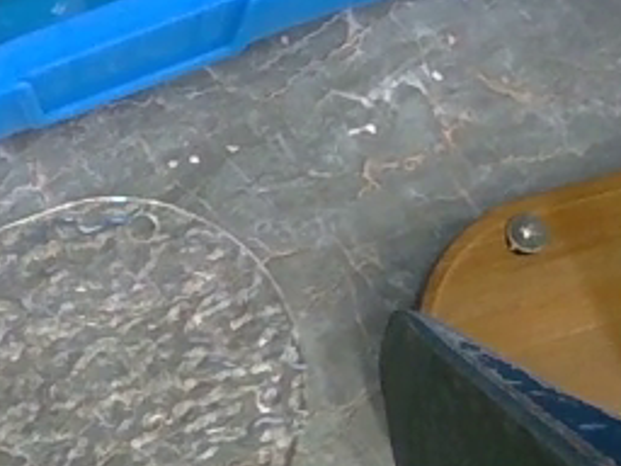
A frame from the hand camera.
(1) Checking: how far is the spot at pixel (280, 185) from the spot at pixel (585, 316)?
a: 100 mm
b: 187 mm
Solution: a
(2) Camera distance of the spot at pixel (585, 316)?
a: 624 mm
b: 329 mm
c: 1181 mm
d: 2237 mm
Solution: b
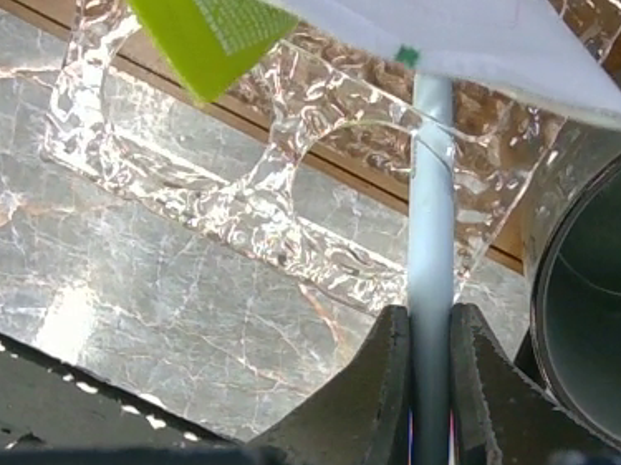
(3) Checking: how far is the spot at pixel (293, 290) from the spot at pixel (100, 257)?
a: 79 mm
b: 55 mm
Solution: a
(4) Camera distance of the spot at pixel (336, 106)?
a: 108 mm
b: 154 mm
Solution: b
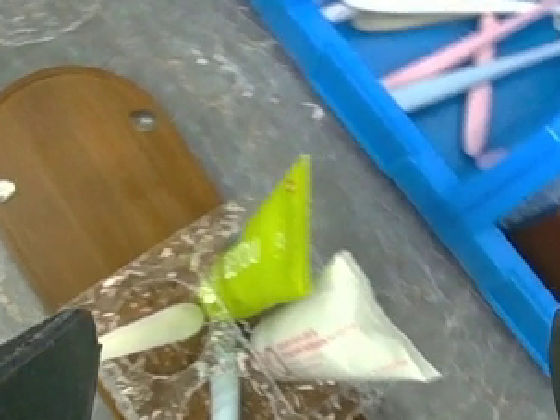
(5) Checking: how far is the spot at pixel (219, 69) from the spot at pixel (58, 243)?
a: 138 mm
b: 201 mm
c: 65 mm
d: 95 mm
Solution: a
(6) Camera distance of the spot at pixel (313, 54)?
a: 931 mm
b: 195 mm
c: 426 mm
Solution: c
